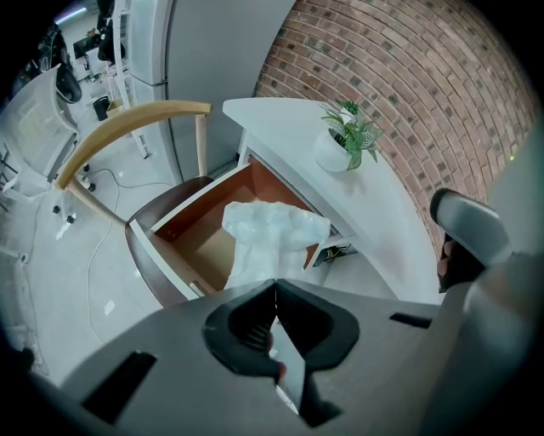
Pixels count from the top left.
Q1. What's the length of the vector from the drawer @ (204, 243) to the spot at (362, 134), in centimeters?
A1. About 38.6 cm, straight-line.

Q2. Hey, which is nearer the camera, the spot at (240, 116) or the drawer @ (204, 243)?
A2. The spot at (240, 116) is the nearer one.

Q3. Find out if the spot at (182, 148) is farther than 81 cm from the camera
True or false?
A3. False

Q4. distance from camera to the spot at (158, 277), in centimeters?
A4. I'd say 27.2 cm.

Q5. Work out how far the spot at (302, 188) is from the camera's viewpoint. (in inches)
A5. Its depth is about 10.0 in.

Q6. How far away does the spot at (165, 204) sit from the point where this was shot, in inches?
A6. Its depth is about 13.6 in.

